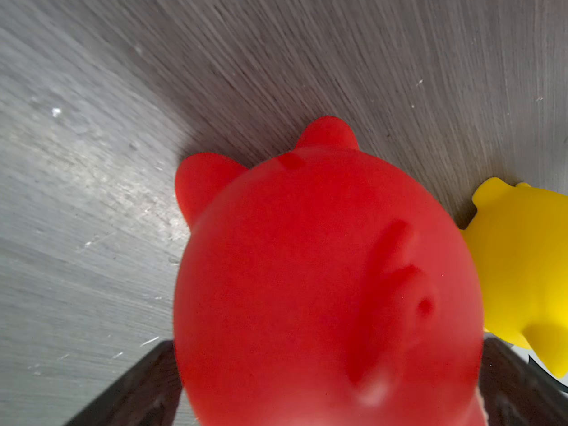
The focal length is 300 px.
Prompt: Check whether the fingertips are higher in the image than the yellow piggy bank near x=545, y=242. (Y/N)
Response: N

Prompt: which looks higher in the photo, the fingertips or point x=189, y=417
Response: the fingertips

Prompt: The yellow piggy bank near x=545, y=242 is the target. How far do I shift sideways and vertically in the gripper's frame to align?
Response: 14.3cm right and 3.1cm down

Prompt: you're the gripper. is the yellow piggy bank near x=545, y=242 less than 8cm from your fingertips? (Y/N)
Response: N

